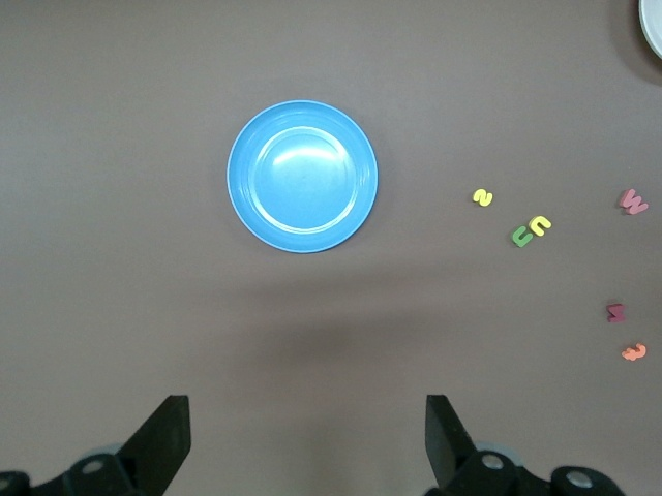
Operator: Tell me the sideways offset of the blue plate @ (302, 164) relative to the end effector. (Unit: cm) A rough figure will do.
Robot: left: 3 cm
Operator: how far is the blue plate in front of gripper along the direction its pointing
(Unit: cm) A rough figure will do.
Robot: 39 cm
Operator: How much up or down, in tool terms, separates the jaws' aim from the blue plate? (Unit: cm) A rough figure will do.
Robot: up: 15 cm
